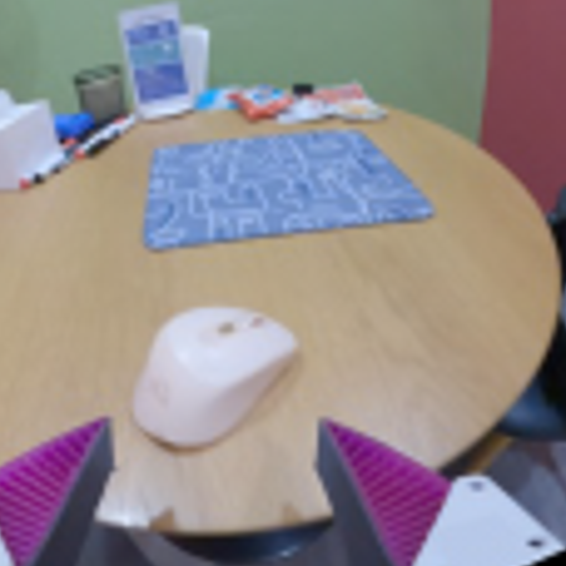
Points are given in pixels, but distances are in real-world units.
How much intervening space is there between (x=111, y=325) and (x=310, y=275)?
0.545 feet

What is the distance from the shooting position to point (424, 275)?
36.3 centimetres

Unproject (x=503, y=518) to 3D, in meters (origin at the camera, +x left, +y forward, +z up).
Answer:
(-0.058, 0.085, -0.058)

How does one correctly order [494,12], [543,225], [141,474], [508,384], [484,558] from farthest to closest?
[494,12], [543,225], [508,384], [141,474], [484,558]

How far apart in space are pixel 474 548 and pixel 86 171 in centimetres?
59.3

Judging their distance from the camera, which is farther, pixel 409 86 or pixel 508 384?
pixel 409 86

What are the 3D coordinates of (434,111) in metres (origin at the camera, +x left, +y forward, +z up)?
(-0.667, 1.670, 0.709)

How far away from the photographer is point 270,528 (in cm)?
20.5

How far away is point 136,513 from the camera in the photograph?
204 millimetres

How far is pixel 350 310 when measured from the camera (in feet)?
1.089

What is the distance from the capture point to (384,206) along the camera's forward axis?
0.443 metres

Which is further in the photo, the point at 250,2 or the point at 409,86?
the point at 409,86

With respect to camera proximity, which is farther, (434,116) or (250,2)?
(434,116)

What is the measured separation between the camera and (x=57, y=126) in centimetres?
59.1

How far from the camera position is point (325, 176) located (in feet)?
1.625

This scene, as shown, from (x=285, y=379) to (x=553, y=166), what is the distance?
62.36 inches

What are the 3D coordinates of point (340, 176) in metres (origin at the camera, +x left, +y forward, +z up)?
(-0.069, 0.498, 0.124)

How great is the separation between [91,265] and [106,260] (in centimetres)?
1.5

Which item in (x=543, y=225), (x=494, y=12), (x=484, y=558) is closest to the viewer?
(x=484, y=558)

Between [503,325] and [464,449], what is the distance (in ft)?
0.392

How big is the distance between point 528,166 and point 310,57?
970 millimetres

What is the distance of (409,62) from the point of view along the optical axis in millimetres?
1511

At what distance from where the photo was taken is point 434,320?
0.323m
